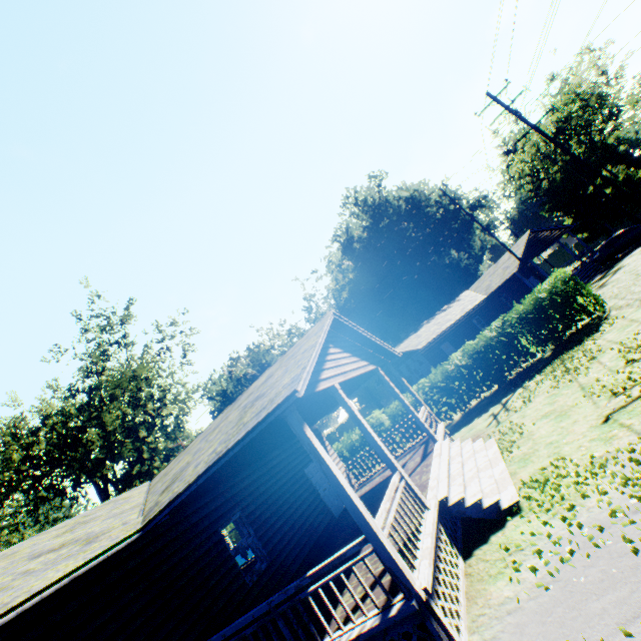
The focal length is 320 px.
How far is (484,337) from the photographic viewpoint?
1697 centimetres

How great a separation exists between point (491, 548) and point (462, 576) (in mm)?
800

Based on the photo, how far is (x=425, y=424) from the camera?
39.3 ft

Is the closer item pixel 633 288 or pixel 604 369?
pixel 604 369

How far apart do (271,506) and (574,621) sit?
8.41 metres

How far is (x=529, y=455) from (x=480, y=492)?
2316 millimetres

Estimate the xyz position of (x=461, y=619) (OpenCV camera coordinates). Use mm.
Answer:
(2286, 4857, 5207)

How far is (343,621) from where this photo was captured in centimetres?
572

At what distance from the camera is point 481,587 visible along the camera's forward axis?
5645 millimetres

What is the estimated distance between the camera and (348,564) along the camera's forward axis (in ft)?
17.1

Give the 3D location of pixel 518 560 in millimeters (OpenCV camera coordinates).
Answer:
(3445, 4178, 5582)

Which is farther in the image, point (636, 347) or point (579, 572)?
point (636, 347)

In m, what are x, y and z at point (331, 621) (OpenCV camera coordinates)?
(0.20, 5.65, 6.02)

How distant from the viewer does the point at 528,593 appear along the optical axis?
4863mm

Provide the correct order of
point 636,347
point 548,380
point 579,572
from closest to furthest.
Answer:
1. point 579,572
2. point 636,347
3. point 548,380

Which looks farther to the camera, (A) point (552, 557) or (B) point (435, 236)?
(B) point (435, 236)

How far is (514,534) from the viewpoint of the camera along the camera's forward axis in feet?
20.5

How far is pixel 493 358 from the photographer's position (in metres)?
16.7

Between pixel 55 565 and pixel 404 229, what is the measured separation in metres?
49.7

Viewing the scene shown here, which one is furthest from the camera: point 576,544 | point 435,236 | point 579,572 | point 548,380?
point 435,236

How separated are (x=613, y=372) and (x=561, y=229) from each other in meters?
30.4

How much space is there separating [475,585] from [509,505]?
1.85 metres

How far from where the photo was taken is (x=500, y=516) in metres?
7.00
